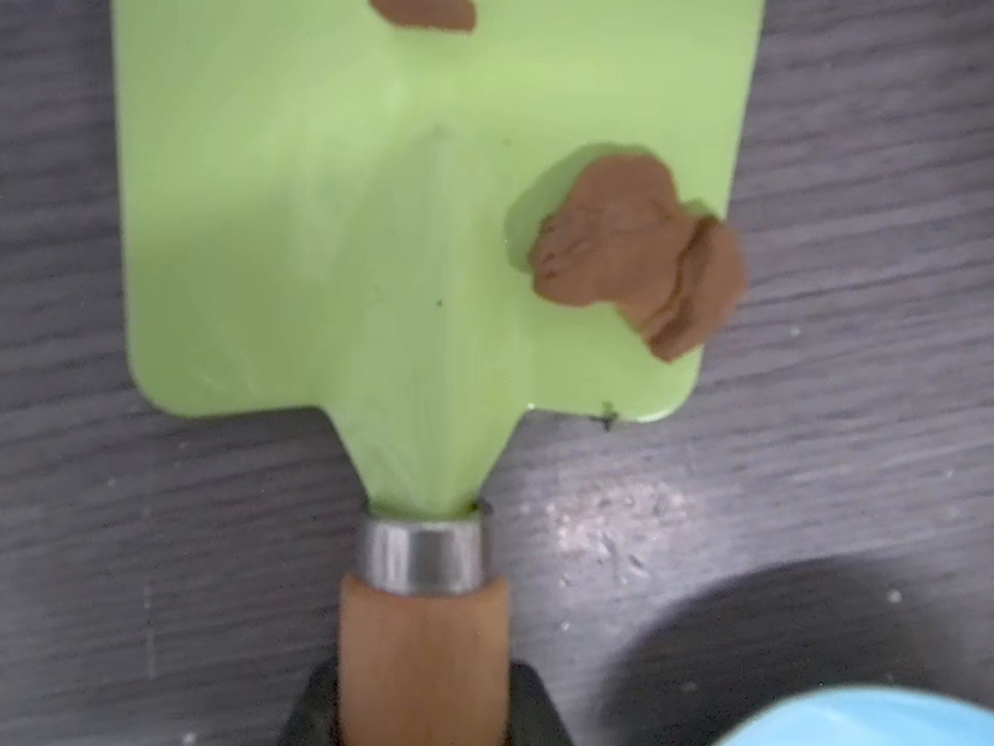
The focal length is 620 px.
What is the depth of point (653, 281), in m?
0.08
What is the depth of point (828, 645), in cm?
9.8
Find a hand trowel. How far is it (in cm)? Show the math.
Position in the image: (342, 157)
Edges: (134, 375), (694, 375)
Size in the image = 694 - 134 = 560 px
Actual size ≈ 7.3 cm
Distance from the camera = focal length · actual size / size in the image = 620 · 7.3 / 560 = 8.1 cm
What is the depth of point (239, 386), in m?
0.08
